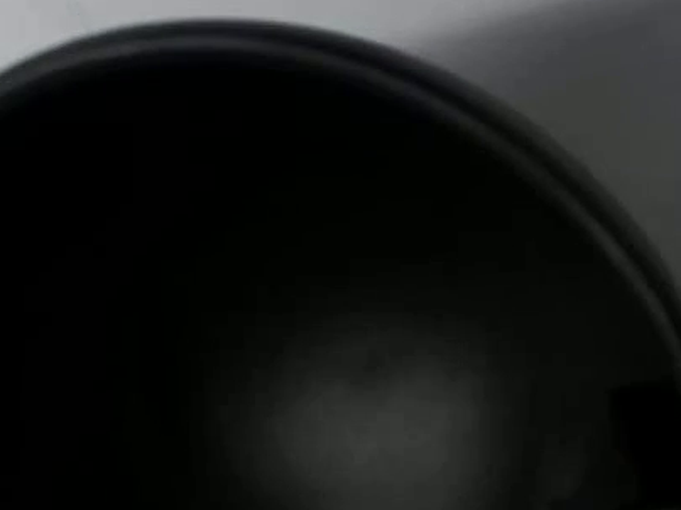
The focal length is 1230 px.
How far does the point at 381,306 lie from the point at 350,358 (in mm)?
11

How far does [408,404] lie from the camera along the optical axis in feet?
0.66

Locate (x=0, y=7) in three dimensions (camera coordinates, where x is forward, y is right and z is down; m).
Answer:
(0.250, -0.065, -0.047)

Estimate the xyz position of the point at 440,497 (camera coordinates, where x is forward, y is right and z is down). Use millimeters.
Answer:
(203, 17, 41)

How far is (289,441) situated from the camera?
204 millimetres

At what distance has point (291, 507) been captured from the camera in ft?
0.67

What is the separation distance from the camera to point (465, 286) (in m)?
0.19

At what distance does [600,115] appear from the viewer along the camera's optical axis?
24.8 centimetres

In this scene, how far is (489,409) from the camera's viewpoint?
197 millimetres

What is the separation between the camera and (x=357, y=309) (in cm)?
19.7

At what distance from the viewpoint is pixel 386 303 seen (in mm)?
195

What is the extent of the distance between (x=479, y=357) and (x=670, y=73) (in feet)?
0.27

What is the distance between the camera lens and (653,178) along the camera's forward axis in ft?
0.83

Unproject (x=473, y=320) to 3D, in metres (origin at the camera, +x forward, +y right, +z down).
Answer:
(0.192, 0.021, 0.010)
